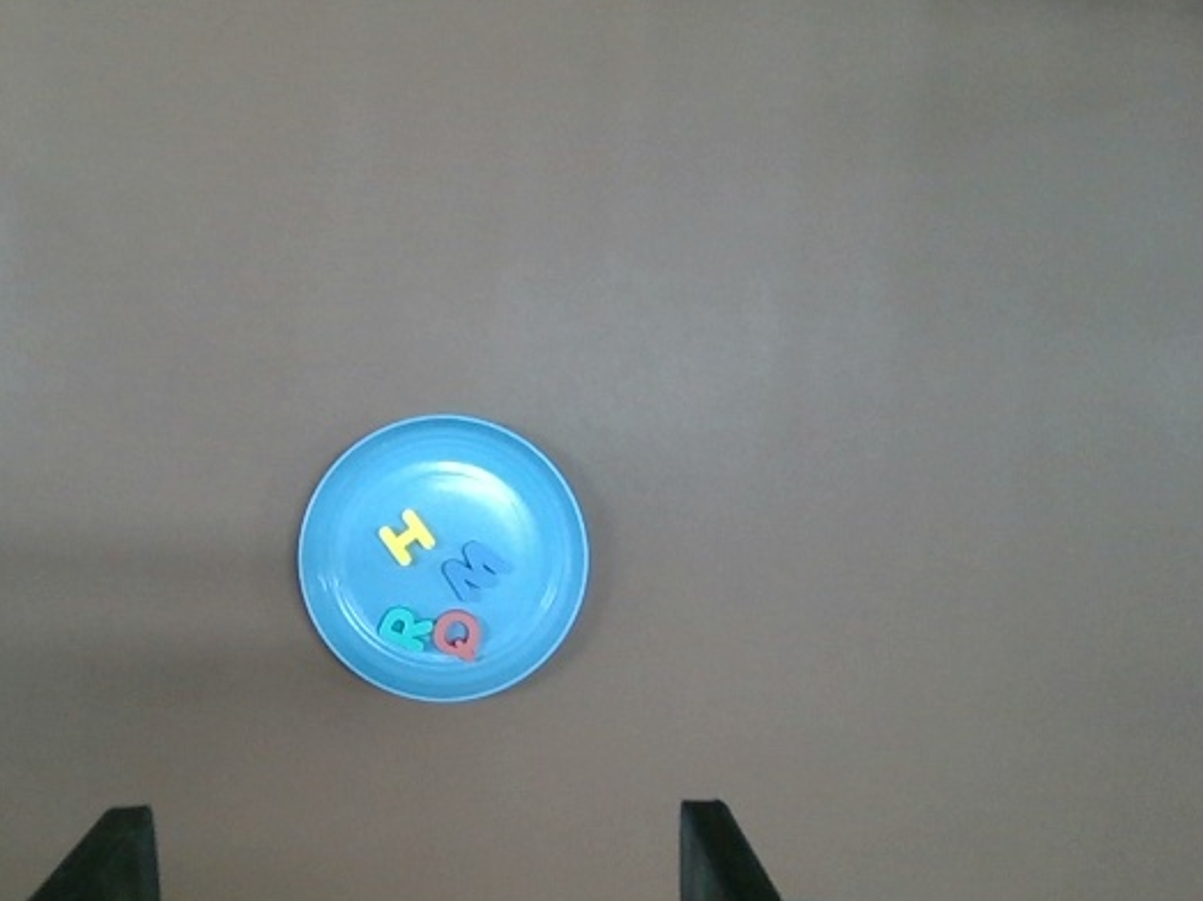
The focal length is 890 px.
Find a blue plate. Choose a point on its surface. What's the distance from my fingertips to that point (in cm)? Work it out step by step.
Where the fingertips would meet: pixel (420, 814), depth ≈ 16.4 cm
Blue plate: pixel (445, 532), depth ≈ 62.2 cm
Forward = object depth − fingertip depth = 62.2 − 16.4 = 45.8 cm
Right of the fingertips ≈ -1.3 cm
Down from the fingertips ≈ -3.1 cm
Total distance = √(forward² + right² + down²) = √(45.8² + (-1.3)² + (-3.1)²) = 45.9 cm
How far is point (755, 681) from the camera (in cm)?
63.6
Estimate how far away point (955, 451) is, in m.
0.63
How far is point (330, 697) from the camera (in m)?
0.64
